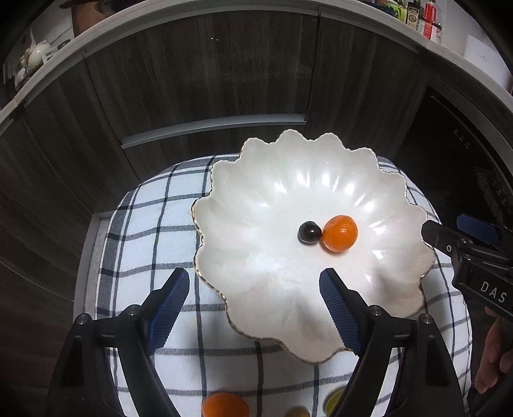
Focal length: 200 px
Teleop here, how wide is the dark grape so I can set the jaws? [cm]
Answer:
~2.7 centimetres
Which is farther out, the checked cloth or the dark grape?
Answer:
The checked cloth
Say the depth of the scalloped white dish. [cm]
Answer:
~26.1 centimetres
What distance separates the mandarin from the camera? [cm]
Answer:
~20.3 centimetres
